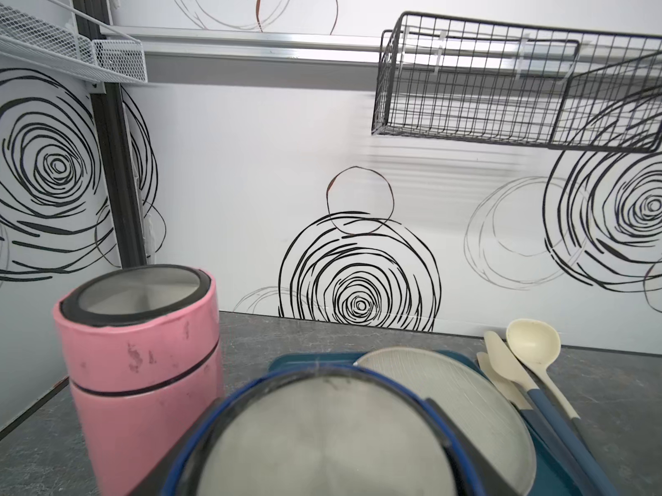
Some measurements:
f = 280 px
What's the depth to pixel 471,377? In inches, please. 14.7
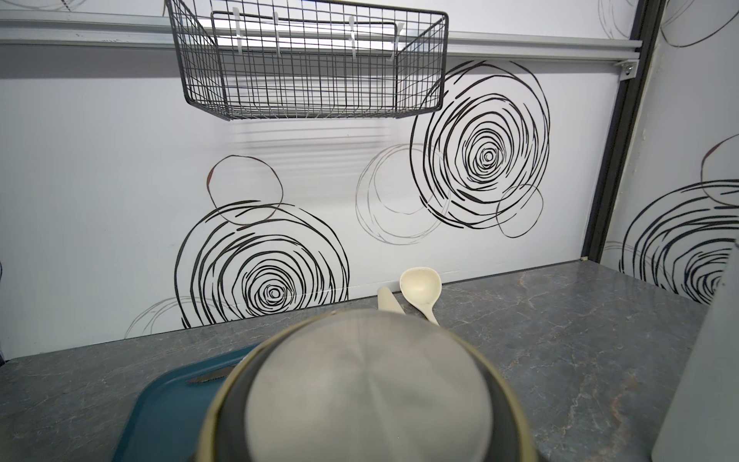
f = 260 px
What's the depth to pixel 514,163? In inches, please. 21.6
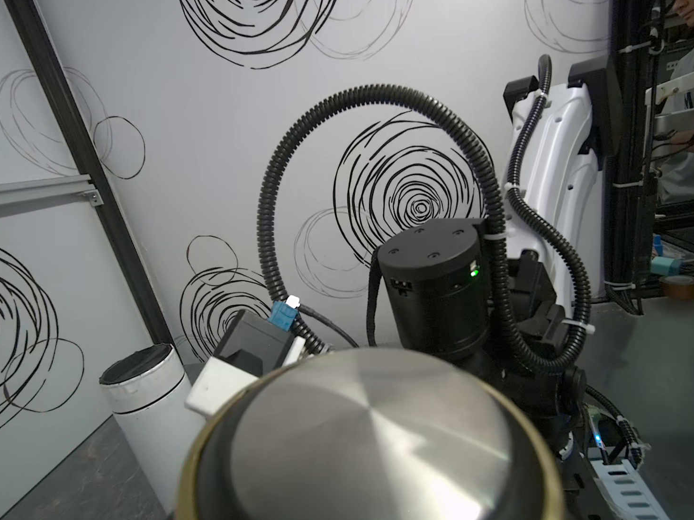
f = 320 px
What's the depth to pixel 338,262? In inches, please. 27.0
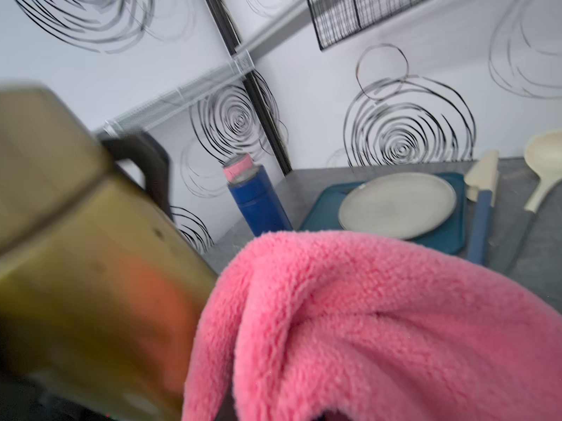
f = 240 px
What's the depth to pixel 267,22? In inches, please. 25.3
